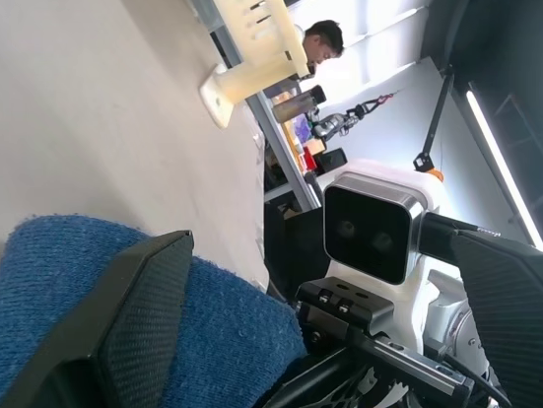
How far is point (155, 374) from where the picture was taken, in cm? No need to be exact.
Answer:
Roughly 7 centimeters
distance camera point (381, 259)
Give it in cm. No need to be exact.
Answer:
Roughly 16 centimeters
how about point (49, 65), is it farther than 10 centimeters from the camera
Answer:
Yes
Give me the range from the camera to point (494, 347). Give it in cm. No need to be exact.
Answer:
Roughly 8 centimeters
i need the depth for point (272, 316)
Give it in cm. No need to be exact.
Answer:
Roughly 12 centimeters
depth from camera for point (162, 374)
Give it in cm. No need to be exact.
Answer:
Roughly 8 centimeters
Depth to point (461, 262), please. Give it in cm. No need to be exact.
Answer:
Roughly 9 centimeters
